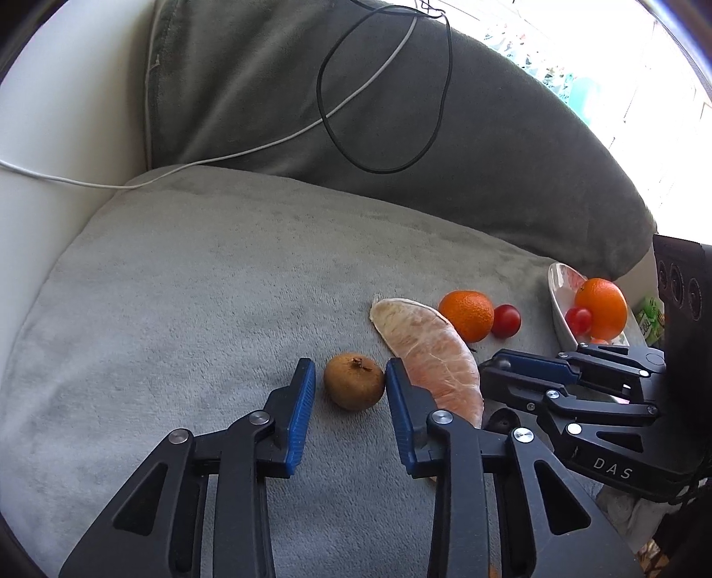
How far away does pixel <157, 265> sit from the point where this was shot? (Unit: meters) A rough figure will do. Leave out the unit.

0.14

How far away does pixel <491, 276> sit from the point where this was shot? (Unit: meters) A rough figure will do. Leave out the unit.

0.23

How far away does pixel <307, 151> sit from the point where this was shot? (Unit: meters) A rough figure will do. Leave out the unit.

0.23

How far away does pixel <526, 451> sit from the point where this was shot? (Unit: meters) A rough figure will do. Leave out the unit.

0.06

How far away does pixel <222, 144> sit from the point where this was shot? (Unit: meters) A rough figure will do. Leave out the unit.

0.21

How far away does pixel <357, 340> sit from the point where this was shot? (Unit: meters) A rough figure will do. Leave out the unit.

0.15

